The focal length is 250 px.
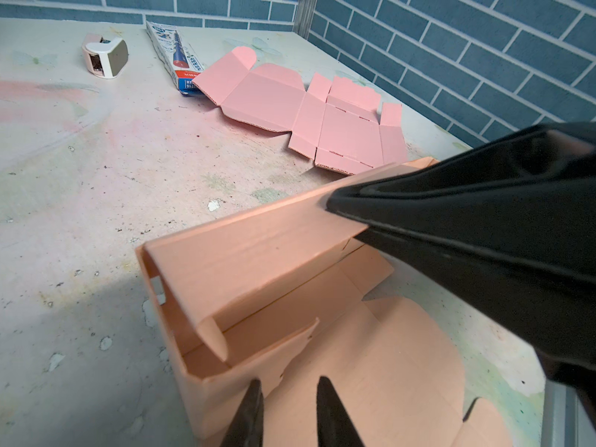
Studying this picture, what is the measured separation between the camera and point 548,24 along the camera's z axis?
481 mm

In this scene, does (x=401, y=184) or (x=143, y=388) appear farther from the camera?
(x=143, y=388)

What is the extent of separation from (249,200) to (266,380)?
17.1 centimetres

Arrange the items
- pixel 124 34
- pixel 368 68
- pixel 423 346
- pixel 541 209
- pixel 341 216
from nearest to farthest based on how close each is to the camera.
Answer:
pixel 541 209
pixel 341 216
pixel 423 346
pixel 124 34
pixel 368 68

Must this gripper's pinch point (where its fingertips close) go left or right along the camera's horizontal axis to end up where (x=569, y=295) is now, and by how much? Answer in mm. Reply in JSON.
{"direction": "right", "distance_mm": 69}

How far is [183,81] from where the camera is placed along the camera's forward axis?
0.341 meters

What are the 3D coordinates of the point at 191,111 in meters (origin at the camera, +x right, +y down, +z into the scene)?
(-0.137, -0.132, 0.326)

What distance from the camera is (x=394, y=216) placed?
0.084 metres

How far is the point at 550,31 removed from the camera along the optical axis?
0.481m

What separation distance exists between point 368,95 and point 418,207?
50.0 centimetres

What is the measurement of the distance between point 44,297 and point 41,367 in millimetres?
42

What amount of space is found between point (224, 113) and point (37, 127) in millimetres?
181

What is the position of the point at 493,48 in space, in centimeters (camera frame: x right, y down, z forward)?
(37.8, -31.5, 53.3)

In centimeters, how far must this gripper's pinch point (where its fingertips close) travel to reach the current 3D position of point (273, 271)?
4.9

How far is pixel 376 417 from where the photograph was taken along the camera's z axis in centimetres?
15.5

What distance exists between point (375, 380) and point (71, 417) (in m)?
0.179

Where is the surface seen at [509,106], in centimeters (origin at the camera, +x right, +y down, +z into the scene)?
(42.7, -21.8, 54.6)

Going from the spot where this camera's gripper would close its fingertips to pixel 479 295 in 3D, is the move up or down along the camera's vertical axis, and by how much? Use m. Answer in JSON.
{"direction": "up", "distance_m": 0.039}

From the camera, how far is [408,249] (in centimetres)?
8.4

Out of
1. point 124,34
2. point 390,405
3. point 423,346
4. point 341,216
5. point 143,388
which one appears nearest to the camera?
point 341,216

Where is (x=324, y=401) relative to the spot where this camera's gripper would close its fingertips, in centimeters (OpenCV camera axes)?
(1.3, -0.6, -1.4)

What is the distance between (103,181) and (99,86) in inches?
6.36

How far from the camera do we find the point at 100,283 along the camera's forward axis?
162 millimetres

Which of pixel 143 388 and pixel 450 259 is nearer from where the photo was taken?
pixel 450 259

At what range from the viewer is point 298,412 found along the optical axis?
145mm

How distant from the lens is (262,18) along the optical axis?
67.0 cm

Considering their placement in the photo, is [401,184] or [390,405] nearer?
[401,184]
